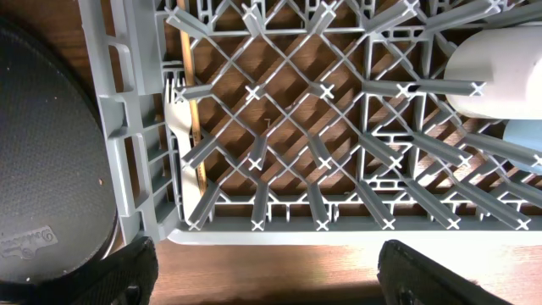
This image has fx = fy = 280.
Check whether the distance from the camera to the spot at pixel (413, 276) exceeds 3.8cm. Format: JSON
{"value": true}
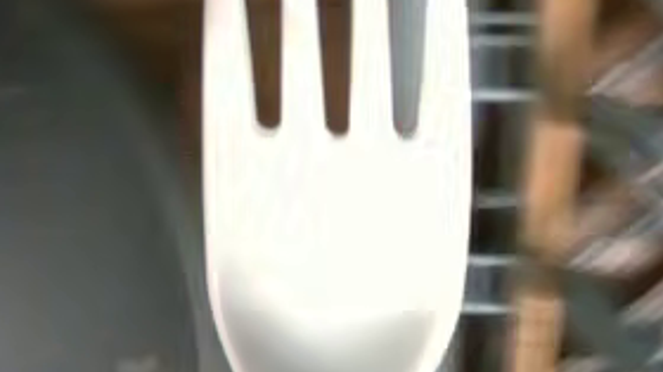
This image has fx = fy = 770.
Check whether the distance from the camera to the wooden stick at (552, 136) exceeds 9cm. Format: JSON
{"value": true}
